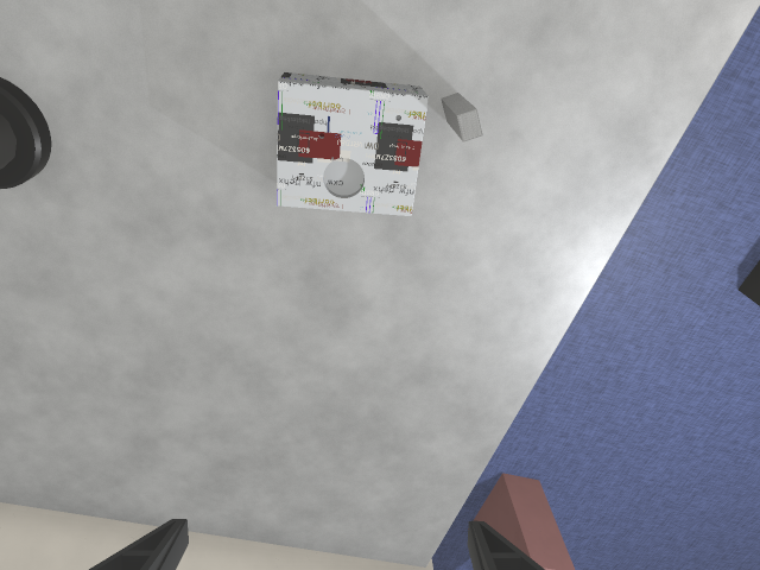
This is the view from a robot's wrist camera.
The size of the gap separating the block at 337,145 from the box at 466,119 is 18 mm.
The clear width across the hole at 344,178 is 33 mm.
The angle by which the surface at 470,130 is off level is 0 degrees.
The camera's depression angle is 61 degrees.
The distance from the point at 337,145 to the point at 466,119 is 99 mm.
